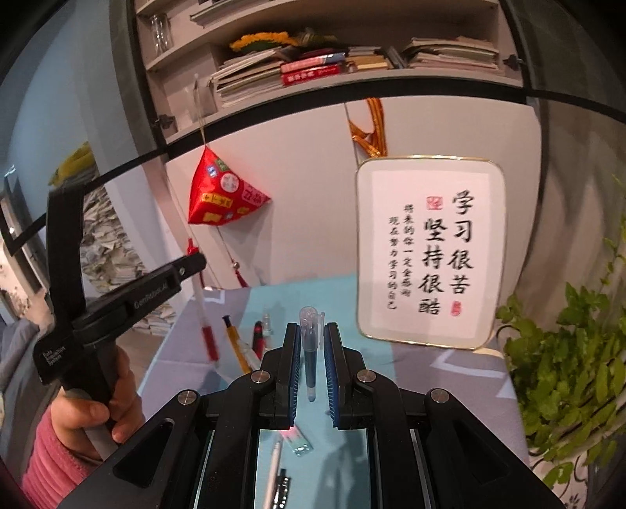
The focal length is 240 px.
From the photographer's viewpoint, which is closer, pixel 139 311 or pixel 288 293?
pixel 139 311

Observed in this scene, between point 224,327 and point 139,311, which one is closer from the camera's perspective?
point 139,311

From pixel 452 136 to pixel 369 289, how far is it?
427mm

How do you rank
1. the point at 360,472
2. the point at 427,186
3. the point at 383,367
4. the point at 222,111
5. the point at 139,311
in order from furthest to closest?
the point at 222,111 → the point at 383,367 → the point at 427,186 → the point at 360,472 → the point at 139,311

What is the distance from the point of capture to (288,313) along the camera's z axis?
16.12 inches

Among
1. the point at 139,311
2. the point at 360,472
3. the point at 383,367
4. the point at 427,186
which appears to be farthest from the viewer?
the point at 383,367

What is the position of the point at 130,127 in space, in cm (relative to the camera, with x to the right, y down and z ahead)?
(-48.4, -37.7, 42.8)

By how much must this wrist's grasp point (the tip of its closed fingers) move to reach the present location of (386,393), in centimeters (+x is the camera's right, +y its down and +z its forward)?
(2.3, 0.5, -6.1)

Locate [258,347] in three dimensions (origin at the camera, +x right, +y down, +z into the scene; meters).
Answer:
(-0.059, 0.090, 0.257)

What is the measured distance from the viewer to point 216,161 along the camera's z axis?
0.493m

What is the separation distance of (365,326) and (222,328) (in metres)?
0.256

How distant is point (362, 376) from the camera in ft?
0.256

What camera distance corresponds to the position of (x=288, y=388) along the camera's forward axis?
0.077 m

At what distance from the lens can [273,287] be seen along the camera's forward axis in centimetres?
47.7

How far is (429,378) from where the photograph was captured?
0.252 meters

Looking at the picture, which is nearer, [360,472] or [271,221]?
[360,472]

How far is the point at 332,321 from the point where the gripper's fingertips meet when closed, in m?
0.251

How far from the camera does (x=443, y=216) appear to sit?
24.8 cm

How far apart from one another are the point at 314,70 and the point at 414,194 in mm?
396

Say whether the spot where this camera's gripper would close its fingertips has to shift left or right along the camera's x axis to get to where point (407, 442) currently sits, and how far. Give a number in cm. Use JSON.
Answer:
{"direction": "right", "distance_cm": 2.4}

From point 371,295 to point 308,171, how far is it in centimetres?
35.5

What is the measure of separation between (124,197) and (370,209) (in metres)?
0.725

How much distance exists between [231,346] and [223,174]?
0.366m

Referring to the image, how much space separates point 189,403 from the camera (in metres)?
0.062

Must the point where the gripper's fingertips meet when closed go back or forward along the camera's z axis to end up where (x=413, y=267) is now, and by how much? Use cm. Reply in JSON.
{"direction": "forward", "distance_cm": 15.0}

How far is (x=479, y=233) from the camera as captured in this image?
0.231 m

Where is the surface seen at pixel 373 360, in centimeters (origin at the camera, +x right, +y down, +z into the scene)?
(8.3, 12.3, 29.8)
